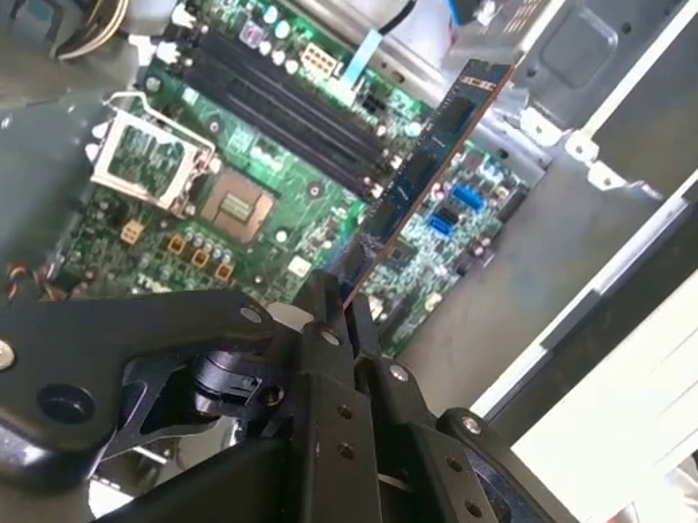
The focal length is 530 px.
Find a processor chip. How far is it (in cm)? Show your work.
Location: (240, 205)
Endpoints: (212, 191), (264, 222)
Apparent size = √((264 - 212)² + (222 - 191)²) = 61 px
Actual size ≈ 4.0 cm
Depth = focal length · actual size / apparent size = 530 · 4.0 / 61 = 34.8 cm
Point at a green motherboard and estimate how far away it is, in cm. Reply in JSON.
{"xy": [203, 202], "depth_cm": 35.6}
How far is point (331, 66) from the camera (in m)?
0.31
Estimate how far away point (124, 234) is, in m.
0.36
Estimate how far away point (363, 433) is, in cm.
8.9
